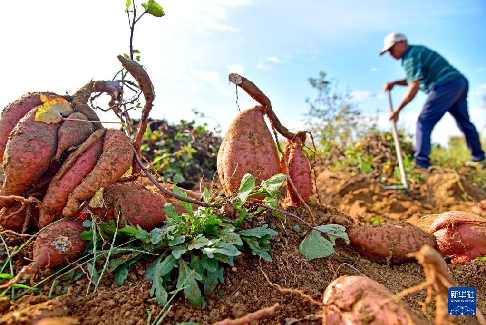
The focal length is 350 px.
Prompt: Of the two, the green leaf near column 159, row 277 and the sweet potato near column 389, row 240, which one is farther back?
Response: Farther: the sweet potato

Prompt: what depth is the thin stem near column 286, row 213 at
Response: The camera is 22.4 in from the thin stem near column 286, row 213.

Prompt: How wide is the yellow leaf near column 53, row 109 from the gripper's point of view?
Response: Close to 2.4 in.

Prompt: Give me the width of the green leaf near column 159, row 277, please.
Response: Something like 1.0 in.

Prompt: Kindly provide the distance between the sweet potato near column 389, row 240 and the yellow leaf near column 53, row 109.
Response: Straight line: 25.2 in.

Prompt: Is the sweet potato near column 389, row 240's width bigger than 1.5 in?
Response: yep

